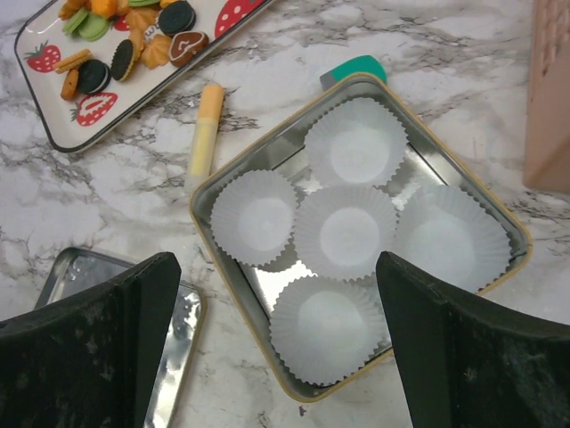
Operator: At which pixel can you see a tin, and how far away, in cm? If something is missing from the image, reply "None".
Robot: (x=272, y=156), 31 cm
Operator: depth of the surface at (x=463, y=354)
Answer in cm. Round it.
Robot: 7
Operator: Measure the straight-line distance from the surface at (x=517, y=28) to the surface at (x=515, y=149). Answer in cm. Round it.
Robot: 12
